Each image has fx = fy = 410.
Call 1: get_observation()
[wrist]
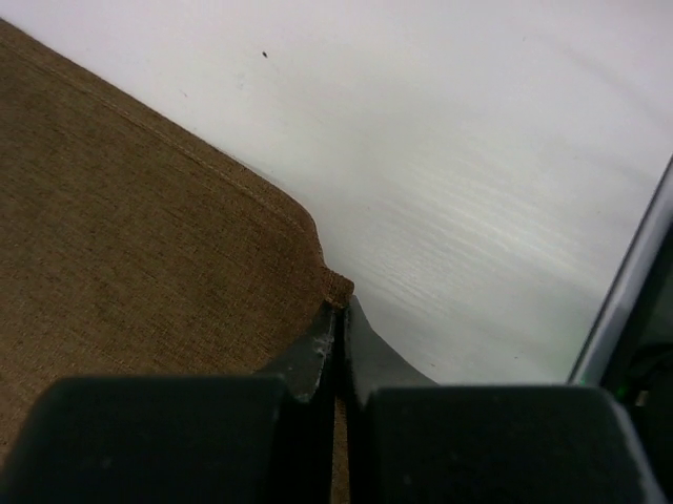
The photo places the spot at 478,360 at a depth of 17.6 centimeters.
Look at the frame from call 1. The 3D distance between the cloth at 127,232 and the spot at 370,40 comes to 14.0 centimeters.
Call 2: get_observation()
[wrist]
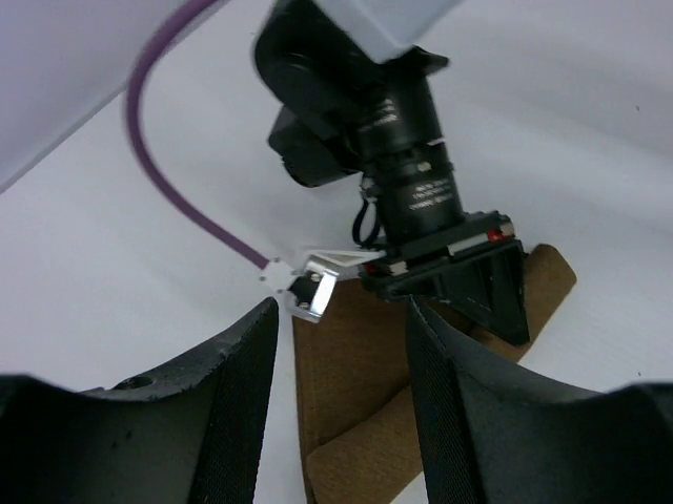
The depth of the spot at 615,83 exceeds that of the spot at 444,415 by 32.1 centimeters.
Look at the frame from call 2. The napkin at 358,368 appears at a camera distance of 32.5 centimeters.
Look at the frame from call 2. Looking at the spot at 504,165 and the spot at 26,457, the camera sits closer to the spot at 26,457.
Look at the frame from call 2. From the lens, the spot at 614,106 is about 39.8 centimeters away.
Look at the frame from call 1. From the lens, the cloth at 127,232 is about 17.2 centimeters away.
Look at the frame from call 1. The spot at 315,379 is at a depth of 7.9 centimeters.
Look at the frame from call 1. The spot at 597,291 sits 18.4 centimeters from the camera.
